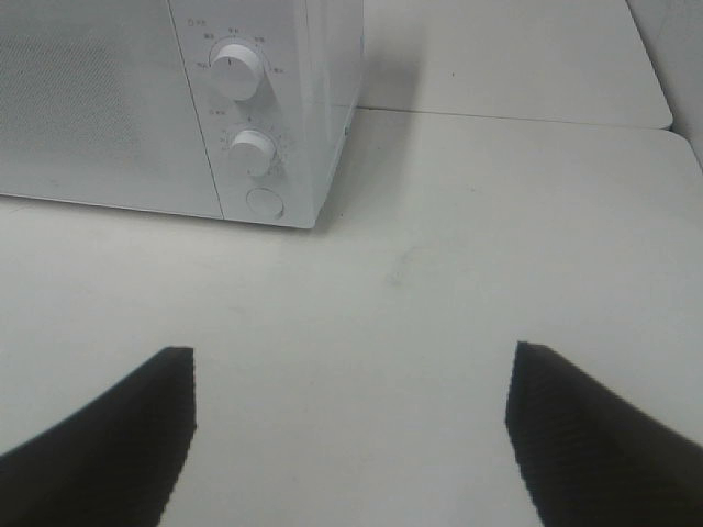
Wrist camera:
The microwave at (209, 109) left or right of gripper? Left.
The round button at (253, 150) left or right of gripper? Left.
